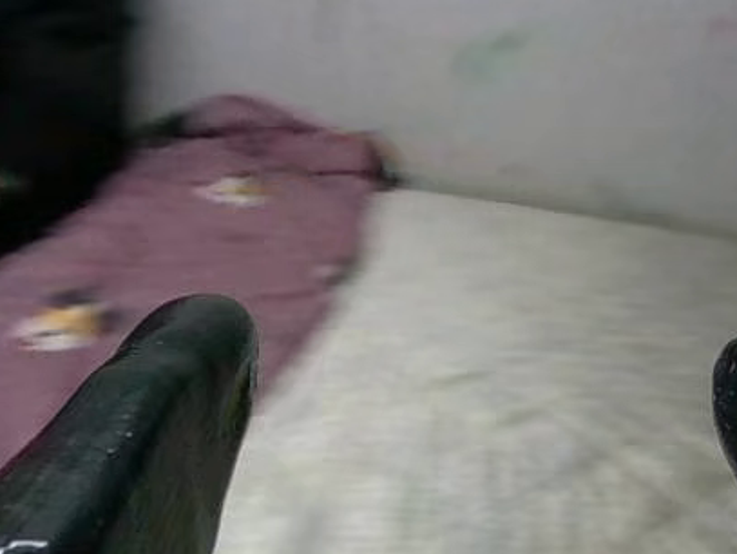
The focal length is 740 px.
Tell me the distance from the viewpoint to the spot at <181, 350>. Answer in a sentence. The camera is 8.3 cm from the spot at <181, 350>.
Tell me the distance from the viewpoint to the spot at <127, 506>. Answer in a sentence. The camera is 6.5 cm from the spot at <127, 506>.
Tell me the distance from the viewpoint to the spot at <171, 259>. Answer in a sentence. The camera is 103.6 cm from the spot at <171, 259>.
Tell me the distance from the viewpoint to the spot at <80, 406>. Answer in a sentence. The camera is 7.3 cm from the spot at <80, 406>.
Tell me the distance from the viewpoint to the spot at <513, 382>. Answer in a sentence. The camera is 85.6 cm from the spot at <513, 382>.
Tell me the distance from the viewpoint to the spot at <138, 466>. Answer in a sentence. The camera is 6.7 cm from the spot at <138, 466>.
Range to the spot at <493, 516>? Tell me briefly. 64.8 cm or so.
